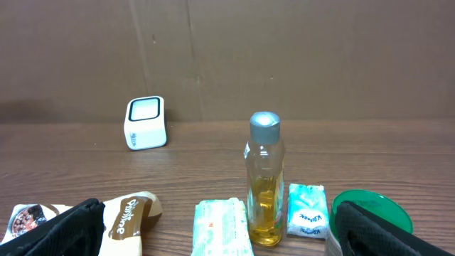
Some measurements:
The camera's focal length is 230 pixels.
> how far is the hand from the teal packet located at x=307, y=208 at the finger tips
Approx. 24.5 cm.
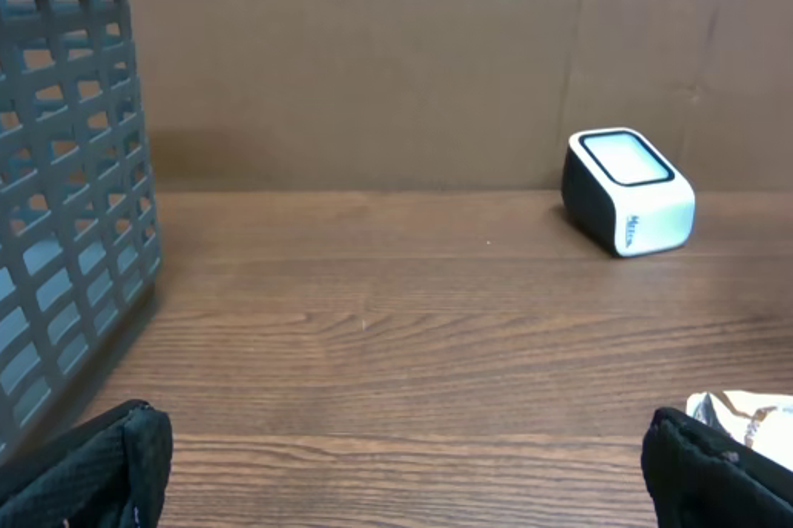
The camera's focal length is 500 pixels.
> how far is the hand from the grey slatted basket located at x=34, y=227 at the finger tips
Approx. 24.4 cm.
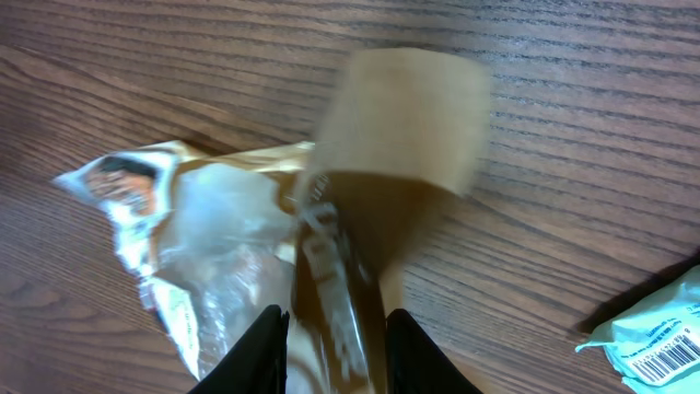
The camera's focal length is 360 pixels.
> how far is the hand from the teal packet at the finger tips
Approx. 14.2 cm.
